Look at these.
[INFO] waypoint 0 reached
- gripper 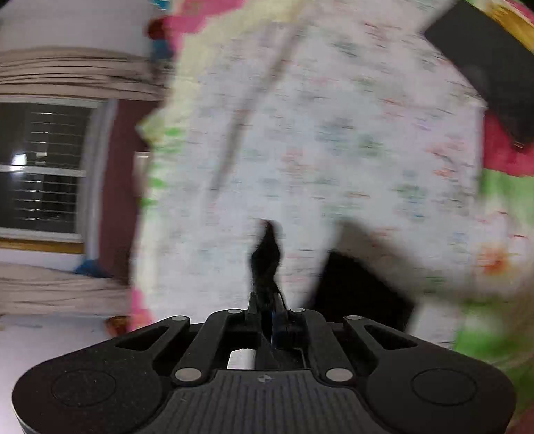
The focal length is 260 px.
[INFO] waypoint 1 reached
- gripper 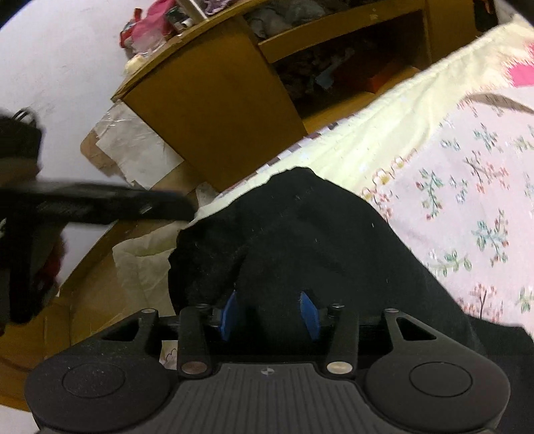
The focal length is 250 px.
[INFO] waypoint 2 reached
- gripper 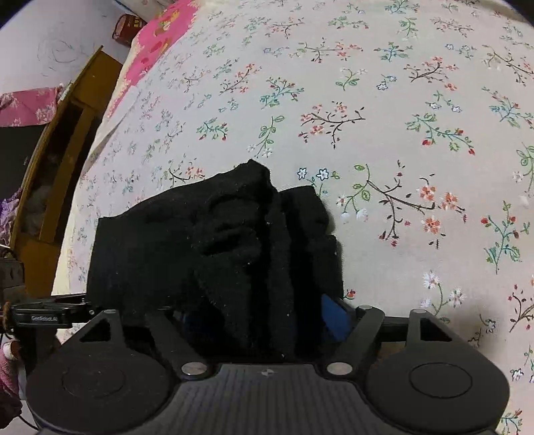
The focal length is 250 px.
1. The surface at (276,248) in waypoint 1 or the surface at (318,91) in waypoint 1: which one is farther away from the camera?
the surface at (318,91) in waypoint 1
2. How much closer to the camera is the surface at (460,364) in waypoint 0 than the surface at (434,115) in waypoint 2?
0.096 m
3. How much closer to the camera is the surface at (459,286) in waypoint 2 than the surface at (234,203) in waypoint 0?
0.304 m
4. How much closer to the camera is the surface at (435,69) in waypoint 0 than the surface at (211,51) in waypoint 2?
0.162 m
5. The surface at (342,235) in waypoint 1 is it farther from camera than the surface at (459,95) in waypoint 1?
no
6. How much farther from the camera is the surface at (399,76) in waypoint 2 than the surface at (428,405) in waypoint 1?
0.129 m
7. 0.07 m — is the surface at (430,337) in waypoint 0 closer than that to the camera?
no
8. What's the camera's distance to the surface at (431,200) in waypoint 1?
approx. 0.213 m
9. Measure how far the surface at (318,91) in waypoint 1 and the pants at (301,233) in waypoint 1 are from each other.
approx. 0.930 m
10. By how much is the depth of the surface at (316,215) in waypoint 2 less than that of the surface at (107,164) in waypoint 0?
1.565 m
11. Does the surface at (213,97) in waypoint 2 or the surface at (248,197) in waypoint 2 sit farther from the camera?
the surface at (213,97) in waypoint 2
